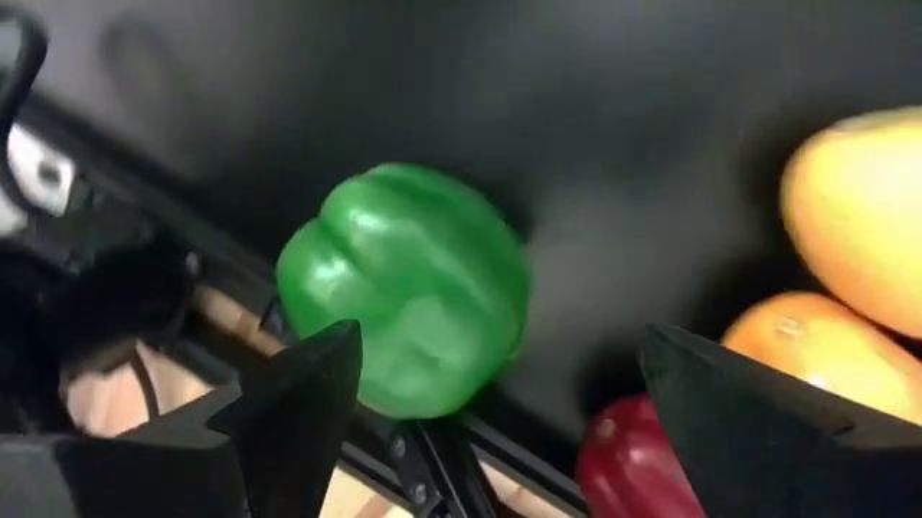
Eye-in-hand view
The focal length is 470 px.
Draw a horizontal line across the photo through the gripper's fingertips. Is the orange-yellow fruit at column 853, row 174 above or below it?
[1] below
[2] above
[2] above
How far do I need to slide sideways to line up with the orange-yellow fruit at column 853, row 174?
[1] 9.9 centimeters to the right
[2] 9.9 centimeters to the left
[1] 9.9 centimeters to the right
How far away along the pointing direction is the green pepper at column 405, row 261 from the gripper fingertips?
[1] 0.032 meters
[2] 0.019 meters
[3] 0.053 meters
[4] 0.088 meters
[1] 0.032 meters
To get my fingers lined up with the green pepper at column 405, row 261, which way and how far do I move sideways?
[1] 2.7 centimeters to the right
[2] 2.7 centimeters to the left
[2] 2.7 centimeters to the left
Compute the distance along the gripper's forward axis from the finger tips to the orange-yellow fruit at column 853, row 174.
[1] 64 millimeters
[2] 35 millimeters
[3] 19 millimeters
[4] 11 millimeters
[2] 35 millimeters
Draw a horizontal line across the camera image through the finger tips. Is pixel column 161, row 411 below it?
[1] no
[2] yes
[2] yes
